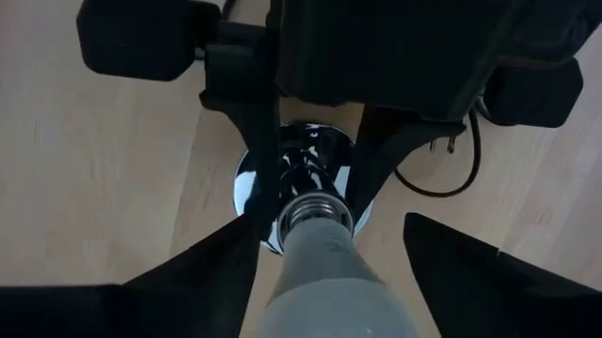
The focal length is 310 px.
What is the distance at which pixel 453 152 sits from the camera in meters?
0.233

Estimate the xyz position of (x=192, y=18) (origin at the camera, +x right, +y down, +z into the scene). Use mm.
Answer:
(-34, -47, 93)

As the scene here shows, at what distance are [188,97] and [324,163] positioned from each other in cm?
10.4

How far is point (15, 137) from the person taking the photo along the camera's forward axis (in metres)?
0.205

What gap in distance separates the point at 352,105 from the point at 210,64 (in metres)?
0.134

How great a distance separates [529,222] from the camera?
0.827ft

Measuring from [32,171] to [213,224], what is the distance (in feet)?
0.424

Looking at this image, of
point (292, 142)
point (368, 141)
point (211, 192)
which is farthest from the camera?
point (211, 192)

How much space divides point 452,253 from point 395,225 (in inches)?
6.54

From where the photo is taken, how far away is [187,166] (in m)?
0.219

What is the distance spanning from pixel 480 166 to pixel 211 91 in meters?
0.216

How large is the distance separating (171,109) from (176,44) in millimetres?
129

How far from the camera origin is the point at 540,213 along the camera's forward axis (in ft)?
0.824

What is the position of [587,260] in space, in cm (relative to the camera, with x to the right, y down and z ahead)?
(25.0, 7.9, 26.5)

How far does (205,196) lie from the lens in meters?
0.225

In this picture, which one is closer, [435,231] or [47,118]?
[435,231]

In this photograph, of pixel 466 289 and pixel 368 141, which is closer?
pixel 466 289

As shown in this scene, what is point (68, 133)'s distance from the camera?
0.207 metres

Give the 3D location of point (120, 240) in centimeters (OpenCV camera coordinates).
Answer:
(-13.6, 5.3, 22.8)

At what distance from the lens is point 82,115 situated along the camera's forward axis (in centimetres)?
20.6

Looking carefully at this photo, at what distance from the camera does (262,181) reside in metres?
0.135

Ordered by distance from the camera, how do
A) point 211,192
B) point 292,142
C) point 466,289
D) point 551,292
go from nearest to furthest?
point 551,292 < point 466,289 < point 292,142 < point 211,192

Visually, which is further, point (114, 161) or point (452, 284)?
point (114, 161)
